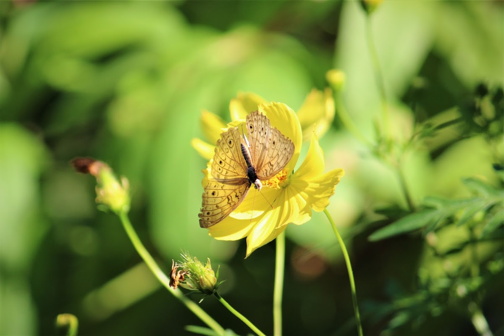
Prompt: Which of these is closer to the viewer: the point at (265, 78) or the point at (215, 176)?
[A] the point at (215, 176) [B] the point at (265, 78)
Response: A

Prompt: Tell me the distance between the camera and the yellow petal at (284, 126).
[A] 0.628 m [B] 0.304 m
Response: B

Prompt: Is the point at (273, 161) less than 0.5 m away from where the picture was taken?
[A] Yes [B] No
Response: A

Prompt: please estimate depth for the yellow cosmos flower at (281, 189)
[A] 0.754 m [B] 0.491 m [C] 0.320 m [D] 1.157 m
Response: C

